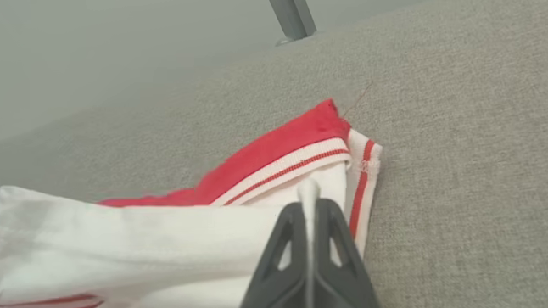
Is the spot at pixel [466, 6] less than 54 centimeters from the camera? yes
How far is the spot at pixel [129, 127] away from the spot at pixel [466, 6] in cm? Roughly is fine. 28 centimeters
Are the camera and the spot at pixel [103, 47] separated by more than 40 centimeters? yes
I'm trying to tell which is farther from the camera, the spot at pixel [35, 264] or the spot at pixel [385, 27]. the spot at pixel [385, 27]
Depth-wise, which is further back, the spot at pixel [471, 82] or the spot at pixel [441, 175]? the spot at pixel [471, 82]
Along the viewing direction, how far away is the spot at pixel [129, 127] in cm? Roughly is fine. 36 centimeters
